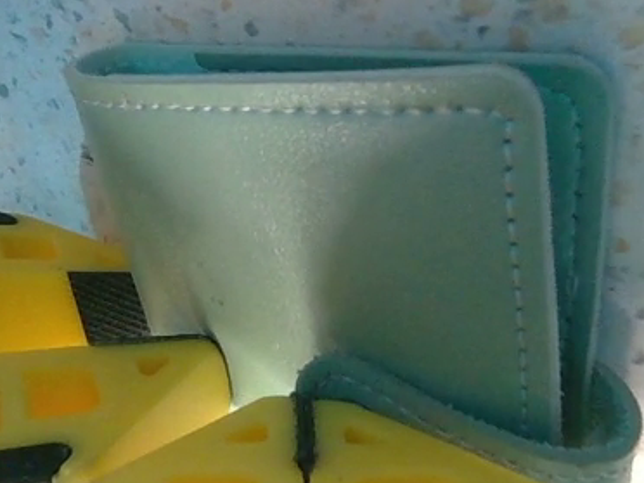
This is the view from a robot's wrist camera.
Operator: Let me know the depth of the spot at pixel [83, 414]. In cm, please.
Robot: The depth is 9.0 cm.
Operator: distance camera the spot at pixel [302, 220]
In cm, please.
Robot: I'd estimate 8.5 cm.
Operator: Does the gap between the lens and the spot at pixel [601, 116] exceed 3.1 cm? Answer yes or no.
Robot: Yes.
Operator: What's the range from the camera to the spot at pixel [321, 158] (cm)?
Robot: About 7.8 cm from the camera.
